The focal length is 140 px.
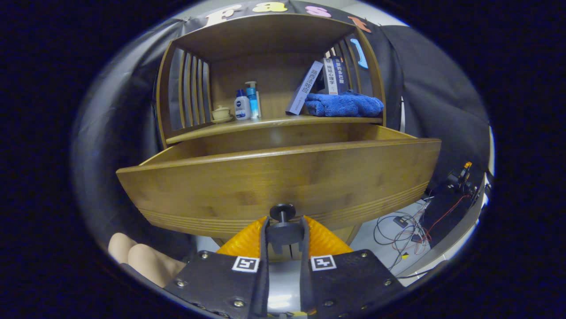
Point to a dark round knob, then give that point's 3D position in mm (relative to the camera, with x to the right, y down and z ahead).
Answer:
(283, 212), at (-3, 58, 147)

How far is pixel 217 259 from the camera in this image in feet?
0.200

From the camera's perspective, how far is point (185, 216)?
15.8 centimetres

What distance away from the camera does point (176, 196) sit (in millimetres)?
142

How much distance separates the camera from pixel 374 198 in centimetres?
16.1

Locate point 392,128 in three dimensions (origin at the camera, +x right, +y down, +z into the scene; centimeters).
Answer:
(76.5, -30.0, 79.9)

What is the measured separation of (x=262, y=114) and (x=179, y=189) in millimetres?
545

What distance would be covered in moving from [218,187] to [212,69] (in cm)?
68.2

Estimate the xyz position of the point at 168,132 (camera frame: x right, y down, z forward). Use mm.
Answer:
(-299, -97, 271)

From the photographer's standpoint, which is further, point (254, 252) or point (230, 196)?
point (230, 196)

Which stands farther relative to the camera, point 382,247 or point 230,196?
point 382,247

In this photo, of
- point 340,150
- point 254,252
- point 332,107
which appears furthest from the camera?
point 332,107

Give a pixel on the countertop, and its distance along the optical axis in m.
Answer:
[274,123], 0.283 m

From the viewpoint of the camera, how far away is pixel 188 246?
54.3 centimetres

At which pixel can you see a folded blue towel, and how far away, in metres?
(345,105), 0.271 metres

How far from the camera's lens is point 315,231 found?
0.113 m

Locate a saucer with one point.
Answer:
(222, 121)

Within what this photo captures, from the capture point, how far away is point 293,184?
14.6 centimetres

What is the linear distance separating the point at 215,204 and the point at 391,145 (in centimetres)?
22.5

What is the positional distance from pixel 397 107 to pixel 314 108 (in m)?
0.891

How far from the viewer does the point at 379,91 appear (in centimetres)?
25.7
